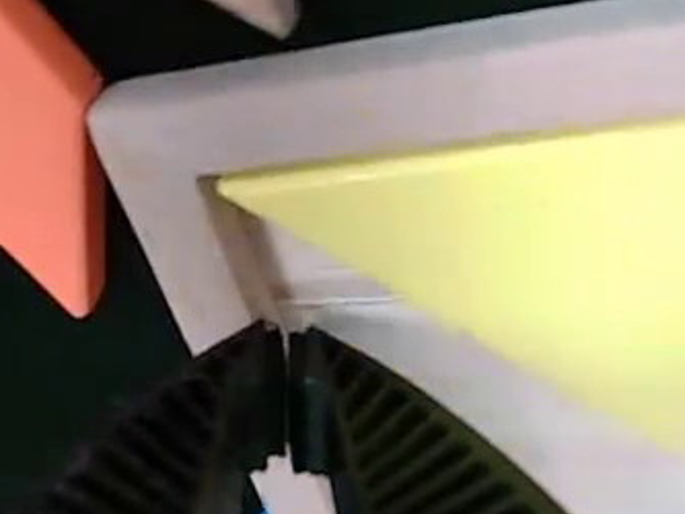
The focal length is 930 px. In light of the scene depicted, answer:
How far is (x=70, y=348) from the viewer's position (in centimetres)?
14.9

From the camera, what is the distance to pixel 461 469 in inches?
3.97

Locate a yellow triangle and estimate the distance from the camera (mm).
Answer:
(669, 266), 114 mm

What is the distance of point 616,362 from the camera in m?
0.126

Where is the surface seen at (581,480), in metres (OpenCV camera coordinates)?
(0.037, 0.035, 0.146)

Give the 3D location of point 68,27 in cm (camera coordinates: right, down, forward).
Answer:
(-3.4, -2.8, 11.5)

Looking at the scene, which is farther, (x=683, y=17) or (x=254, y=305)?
(x=254, y=305)

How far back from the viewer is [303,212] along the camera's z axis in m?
0.118

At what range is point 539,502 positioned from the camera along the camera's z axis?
9.6 centimetres

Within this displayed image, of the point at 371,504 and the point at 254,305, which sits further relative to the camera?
the point at 254,305

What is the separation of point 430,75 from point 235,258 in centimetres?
4.0

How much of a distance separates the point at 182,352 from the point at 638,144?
7.7 cm

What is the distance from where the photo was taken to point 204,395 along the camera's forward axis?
11.5 centimetres

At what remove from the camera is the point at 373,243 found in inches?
4.72

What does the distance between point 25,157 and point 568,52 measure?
0.070 m

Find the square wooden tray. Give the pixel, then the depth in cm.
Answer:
(525,60), 9.8 cm

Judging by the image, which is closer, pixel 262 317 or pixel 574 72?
pixel 574 72

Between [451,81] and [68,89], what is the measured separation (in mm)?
47

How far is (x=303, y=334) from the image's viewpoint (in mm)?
128
